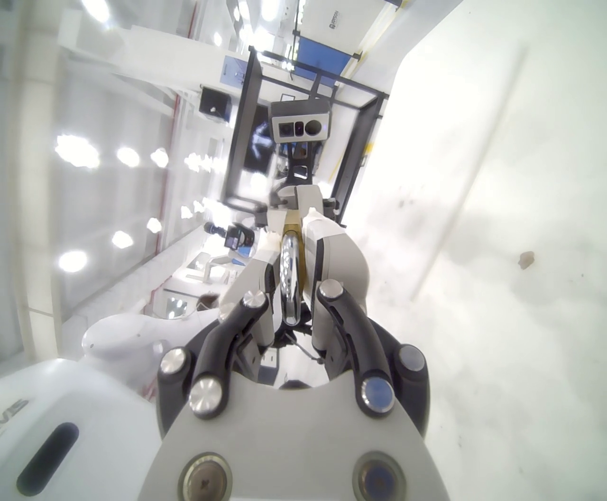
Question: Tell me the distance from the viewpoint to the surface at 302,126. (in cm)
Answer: 24.1 cm

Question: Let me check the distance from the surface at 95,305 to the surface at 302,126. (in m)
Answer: 5.079 m

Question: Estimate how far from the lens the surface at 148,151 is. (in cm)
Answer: 437.6 cm

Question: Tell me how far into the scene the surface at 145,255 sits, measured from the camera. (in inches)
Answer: 196.6 in

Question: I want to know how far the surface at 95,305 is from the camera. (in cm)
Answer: 377.0 cm

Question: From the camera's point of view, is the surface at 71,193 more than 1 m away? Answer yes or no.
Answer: yes

